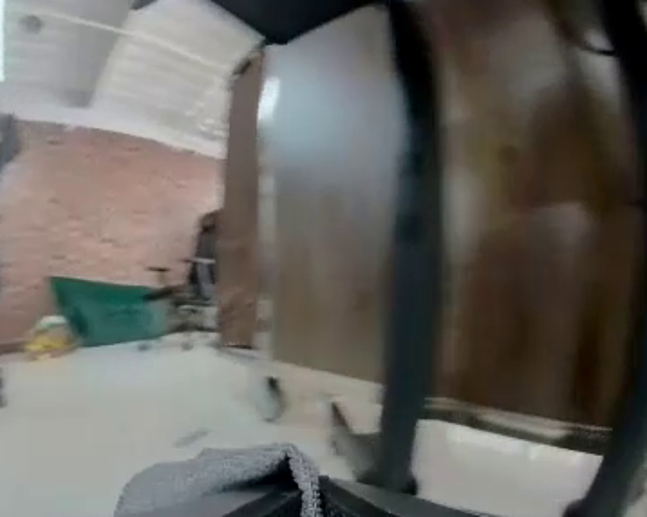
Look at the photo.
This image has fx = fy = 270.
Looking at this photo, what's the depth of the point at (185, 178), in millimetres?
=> Around 3706 millimetres
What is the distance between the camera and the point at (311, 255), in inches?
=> Around 19.2 inches
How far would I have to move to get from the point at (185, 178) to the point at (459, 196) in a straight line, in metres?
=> Around 4.126 metres
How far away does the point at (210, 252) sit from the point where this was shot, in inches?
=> Around 90.1 inches
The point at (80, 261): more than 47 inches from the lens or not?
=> Yes
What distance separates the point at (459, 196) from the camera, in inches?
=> Around 12.9 inches
